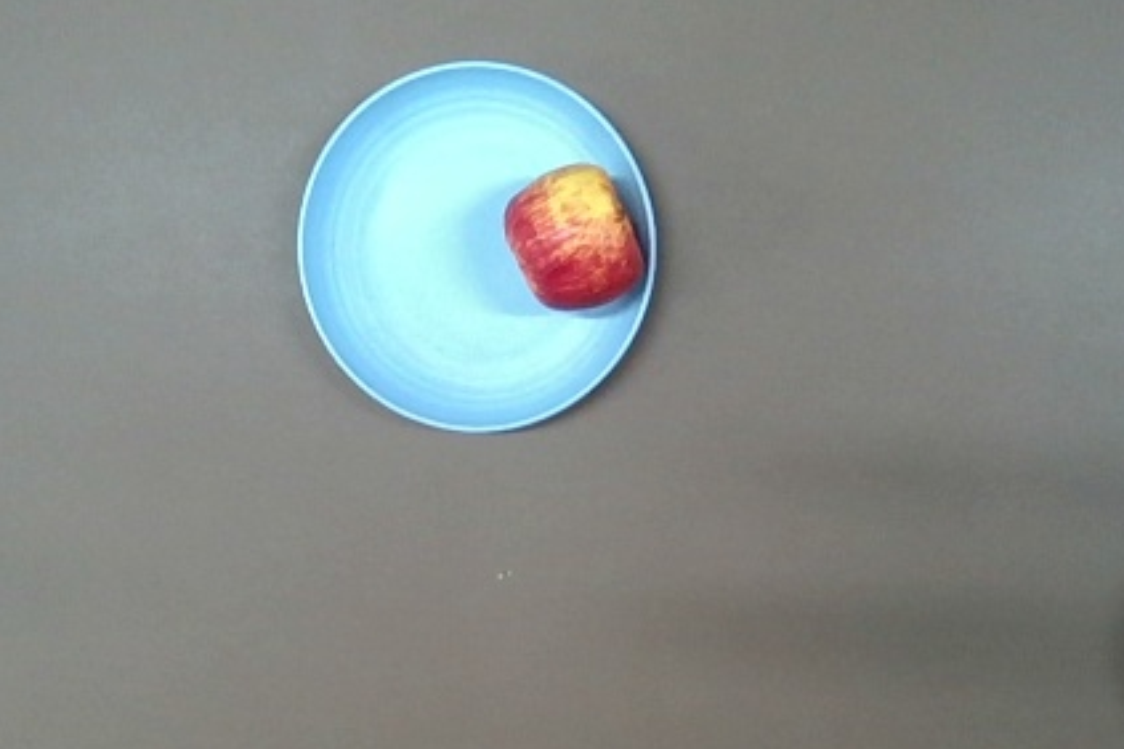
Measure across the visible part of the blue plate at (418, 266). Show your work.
Real size ≈ 20.3 cm
Opposite edges: (478, 62), (478, 434)
Apparent size = 434 - 62 = 372 px
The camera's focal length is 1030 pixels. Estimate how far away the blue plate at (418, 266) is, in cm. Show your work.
Depth = focal length * real size / apparent size = 1030 * 20.3 / 372 = 56.2 cm
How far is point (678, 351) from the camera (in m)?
0.60
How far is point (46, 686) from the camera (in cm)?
66.1
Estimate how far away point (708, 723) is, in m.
0.64
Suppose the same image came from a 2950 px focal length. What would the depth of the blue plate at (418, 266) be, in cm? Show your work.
Depth = focal length * real size / apparent size = 2950 * 20.3 / 372 = 161.0 cm
